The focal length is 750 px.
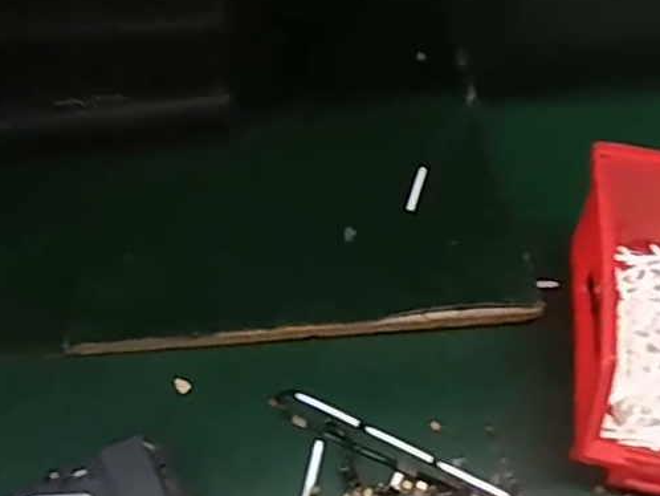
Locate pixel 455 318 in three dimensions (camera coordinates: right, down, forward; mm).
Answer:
(61, 34, 379)

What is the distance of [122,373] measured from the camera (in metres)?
0.367

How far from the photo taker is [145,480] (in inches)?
12.47

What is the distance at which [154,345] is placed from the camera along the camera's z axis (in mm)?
371

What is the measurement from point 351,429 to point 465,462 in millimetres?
53

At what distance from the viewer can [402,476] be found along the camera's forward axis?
34.5cm

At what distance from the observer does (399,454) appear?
352 millimetres

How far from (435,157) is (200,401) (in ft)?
0.616

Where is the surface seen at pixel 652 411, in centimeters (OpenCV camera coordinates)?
(14.6, 7.4, 35.9)

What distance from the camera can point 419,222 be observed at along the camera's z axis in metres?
0.412

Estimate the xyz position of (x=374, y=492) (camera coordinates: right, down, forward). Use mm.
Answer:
(18, 107, 338)

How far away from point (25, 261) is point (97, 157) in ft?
0.227

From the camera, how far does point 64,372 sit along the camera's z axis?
1.217 feet

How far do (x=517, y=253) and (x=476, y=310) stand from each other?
4.1cm

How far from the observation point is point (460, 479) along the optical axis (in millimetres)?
347

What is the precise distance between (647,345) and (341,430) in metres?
0.152

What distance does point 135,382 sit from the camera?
1.198 ft

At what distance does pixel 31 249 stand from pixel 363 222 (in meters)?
0.182
